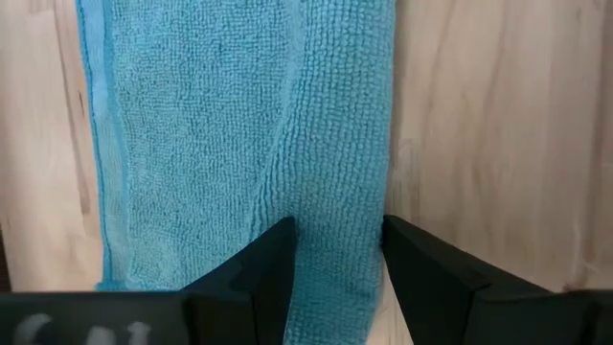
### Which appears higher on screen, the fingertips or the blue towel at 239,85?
The blue towel at 239,85

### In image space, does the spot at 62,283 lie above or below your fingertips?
Below

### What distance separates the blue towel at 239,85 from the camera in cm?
11.3 centimetres

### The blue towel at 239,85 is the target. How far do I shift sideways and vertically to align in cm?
Left by 3.5 centimetres, then up by 4.8 centimetres

